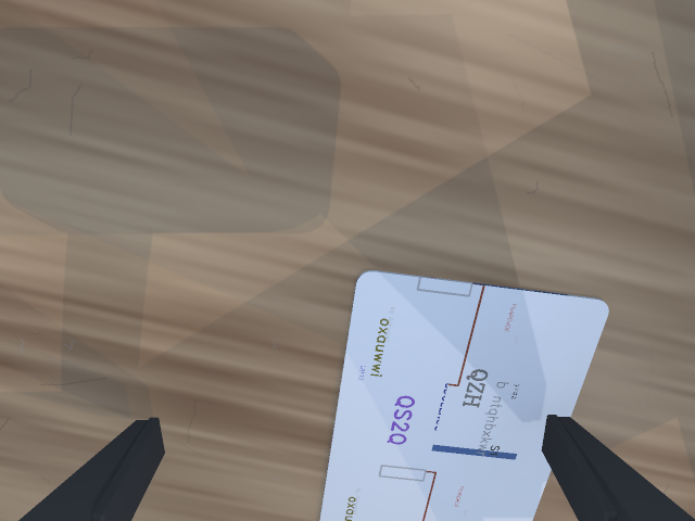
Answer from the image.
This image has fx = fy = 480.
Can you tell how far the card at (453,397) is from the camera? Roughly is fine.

Its depth is about 109mm.

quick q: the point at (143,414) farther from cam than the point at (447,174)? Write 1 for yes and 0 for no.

1

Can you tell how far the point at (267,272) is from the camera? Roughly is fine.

99mm or so.

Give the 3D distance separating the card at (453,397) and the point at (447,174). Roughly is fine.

Looks like 51mm.

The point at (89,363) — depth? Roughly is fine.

Maybe 107mm.

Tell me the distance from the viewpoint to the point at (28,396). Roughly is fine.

Looks like 110mm.

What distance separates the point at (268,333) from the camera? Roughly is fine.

104mm.

